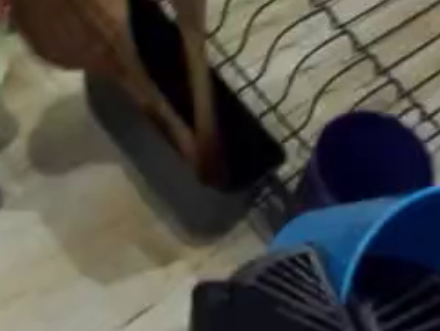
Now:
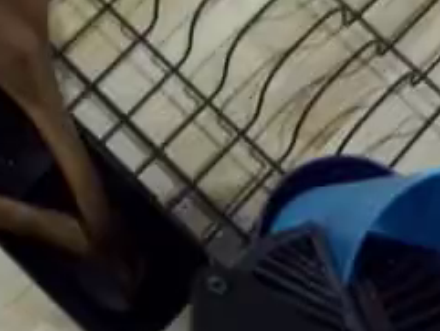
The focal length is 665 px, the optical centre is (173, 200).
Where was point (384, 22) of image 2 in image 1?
[403, 78]
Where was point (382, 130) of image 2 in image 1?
hidden
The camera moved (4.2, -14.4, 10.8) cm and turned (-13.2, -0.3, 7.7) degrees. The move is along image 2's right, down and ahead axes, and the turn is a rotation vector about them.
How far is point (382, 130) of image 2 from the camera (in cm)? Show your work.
Same point in image 1: hidden, so can't triangulate
Estimated depth ≈ 41.7 cm
